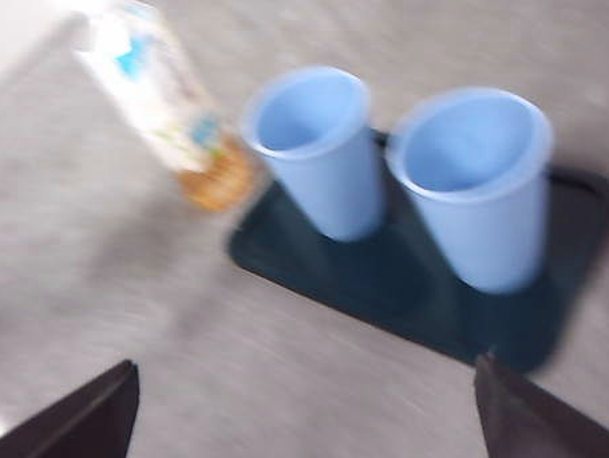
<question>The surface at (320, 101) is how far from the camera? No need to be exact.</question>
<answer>Somewhere near 42 cm.</answer>
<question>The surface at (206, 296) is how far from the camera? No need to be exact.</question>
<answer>Somewhere near 47 cm.</answer>
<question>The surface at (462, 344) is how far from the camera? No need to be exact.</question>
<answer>Somewhere near 37 cm.</answer>
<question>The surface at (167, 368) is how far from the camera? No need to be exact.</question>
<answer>Somewhere near 44 cm.</answer>
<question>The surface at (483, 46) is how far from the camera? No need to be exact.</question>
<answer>Somewhere near 54 cm.</answer>
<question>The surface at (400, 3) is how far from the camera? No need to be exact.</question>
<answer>Somewhere near 63 cm.</answer>
